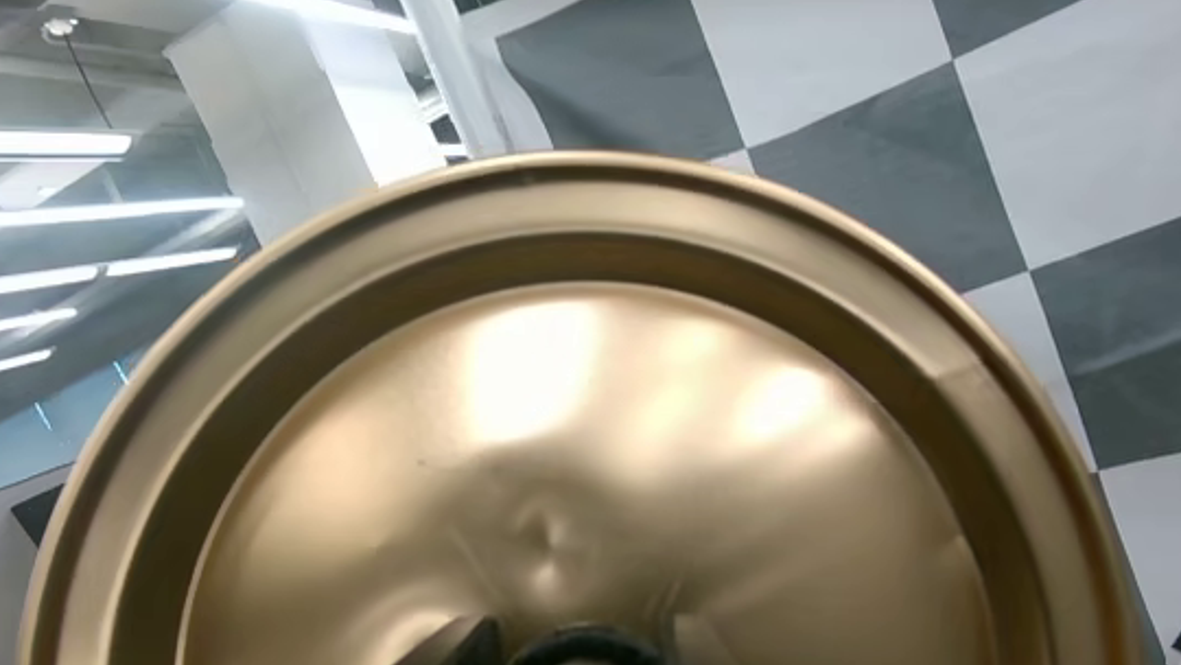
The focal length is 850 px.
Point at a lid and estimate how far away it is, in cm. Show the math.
Pixel: (543, 392)
Opposite edges: (75, 470), (1118, 574)
Span in pixels = √((1118 − 75)² + (574 − 470)²) = 1048 px
Physical span ≈ 17.0 cm
Distance from the camera = focal length × physical span ÷ span in pixels = 850 × 17.0 ÷ 1048 = 13.8 cm
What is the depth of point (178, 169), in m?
4.48
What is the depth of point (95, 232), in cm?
434.2
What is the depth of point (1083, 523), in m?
0.14
